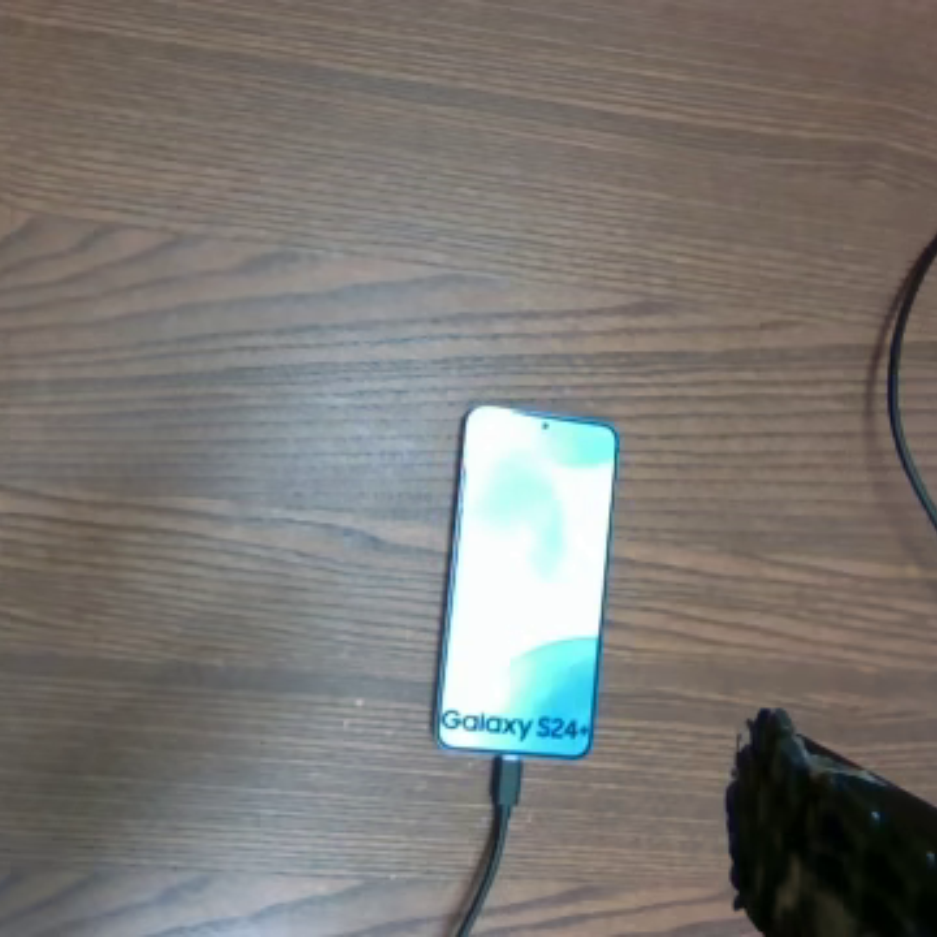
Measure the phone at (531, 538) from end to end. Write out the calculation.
Physical size ≈ 15.8 cm
Opposite edges: (511, 752), (544, 415)
Size in pixels = √((544 - 511)² + (752 - 415)²) = 339 px
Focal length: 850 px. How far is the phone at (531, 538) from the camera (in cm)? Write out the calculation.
Depth = focal length · physical size / size in pixels = 850 · 15.8 / 339 = 39.6 cm
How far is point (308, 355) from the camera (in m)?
0.396
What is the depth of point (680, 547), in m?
0.417
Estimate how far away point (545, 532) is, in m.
0.398
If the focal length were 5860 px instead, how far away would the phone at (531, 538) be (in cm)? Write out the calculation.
Depth = focal length · physical size / size in pixels = 5860 · 15.8 / 339 = 273.1 cm
